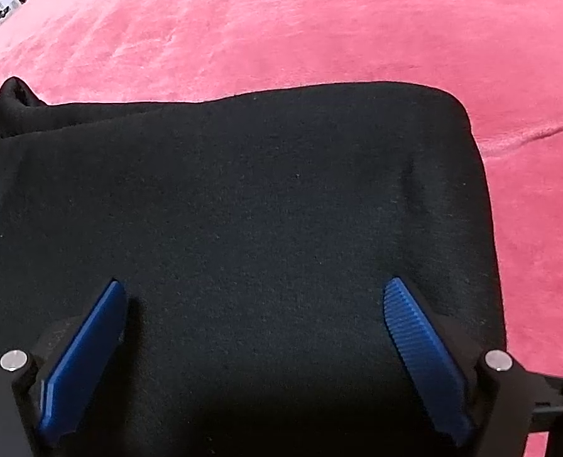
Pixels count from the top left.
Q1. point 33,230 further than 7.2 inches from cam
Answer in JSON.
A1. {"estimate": false}

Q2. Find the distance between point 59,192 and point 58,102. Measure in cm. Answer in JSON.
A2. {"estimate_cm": 14.3}

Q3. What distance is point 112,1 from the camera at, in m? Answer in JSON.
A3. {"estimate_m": 0.343}

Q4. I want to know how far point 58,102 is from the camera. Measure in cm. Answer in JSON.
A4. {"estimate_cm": 24.1}

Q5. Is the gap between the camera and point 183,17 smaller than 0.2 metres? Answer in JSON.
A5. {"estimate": false}

